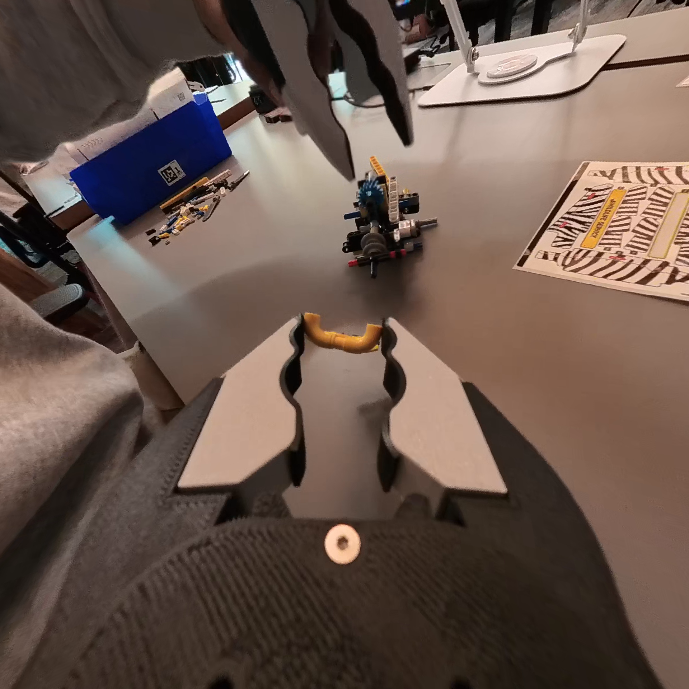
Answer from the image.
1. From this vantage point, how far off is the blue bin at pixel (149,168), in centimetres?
53.0
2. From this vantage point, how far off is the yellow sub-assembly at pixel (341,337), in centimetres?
14.4
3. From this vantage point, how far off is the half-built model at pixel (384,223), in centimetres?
23.6
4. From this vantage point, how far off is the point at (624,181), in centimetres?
23.0
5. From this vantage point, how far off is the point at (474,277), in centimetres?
22.1
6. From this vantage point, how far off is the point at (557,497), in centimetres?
6.1
